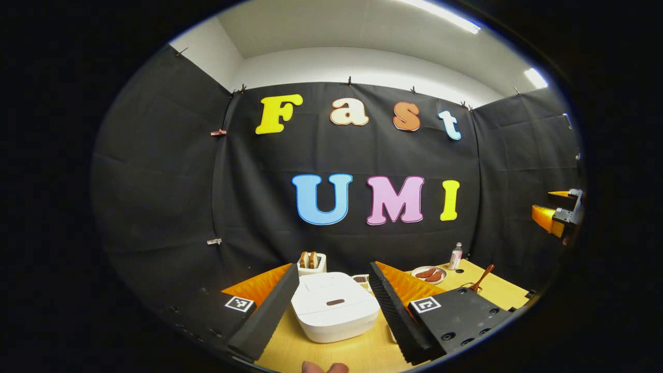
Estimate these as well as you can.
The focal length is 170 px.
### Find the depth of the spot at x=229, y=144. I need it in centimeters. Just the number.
88.6

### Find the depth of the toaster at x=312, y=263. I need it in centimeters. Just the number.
67.4

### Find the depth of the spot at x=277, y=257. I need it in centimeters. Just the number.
88.5

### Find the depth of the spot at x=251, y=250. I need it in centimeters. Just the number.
87.9

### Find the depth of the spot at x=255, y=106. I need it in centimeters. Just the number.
90.3

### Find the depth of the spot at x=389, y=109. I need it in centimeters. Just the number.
91.4

